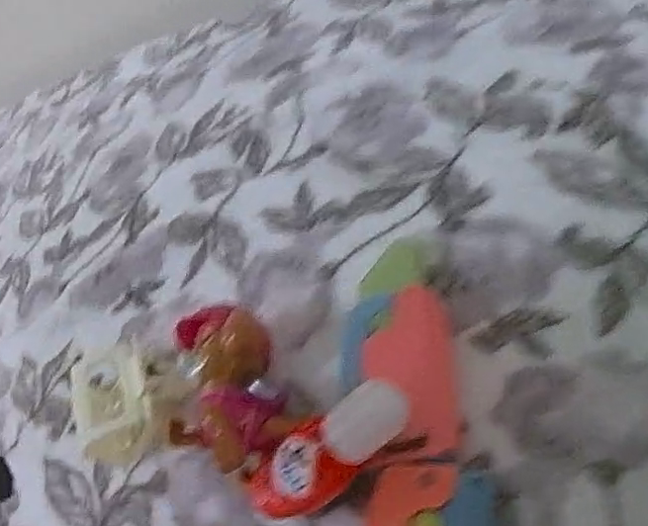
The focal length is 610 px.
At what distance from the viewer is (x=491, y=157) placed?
0.28 metres

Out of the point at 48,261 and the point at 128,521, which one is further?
the point at 48,261

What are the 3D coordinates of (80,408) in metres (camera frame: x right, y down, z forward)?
(-0.116, 0.059, 0.261)

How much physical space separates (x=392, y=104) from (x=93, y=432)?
22.6 centimetres

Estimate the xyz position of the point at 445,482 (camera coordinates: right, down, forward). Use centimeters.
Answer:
(3.6, 6.8, 17.7)

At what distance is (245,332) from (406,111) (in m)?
0.16

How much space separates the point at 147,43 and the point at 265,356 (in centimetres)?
46.3

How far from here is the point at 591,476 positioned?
0.18 metres

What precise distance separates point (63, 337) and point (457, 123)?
25.5 cm

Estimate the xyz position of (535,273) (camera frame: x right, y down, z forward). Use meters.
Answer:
(0.084, 0.003, 0.232)

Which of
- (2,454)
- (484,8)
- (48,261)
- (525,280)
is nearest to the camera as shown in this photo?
(525,280)

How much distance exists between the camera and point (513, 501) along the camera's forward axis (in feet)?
0.60

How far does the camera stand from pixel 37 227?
45.6 cm

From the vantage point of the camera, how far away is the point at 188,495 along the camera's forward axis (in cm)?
24.3

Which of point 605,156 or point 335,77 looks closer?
point 605,156

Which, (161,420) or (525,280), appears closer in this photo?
(525,280)

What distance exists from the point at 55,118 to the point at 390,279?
0.49 m

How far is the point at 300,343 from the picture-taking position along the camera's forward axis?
26.2cm

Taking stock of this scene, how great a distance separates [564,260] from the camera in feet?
0.76

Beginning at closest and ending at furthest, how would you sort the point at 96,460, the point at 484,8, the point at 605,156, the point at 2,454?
the point at 605,156
the point at 96,460
the point at 2,454
the point at 484,8

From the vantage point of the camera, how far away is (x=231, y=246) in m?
0.32

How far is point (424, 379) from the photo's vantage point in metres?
0.20

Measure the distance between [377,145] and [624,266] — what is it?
0.15m
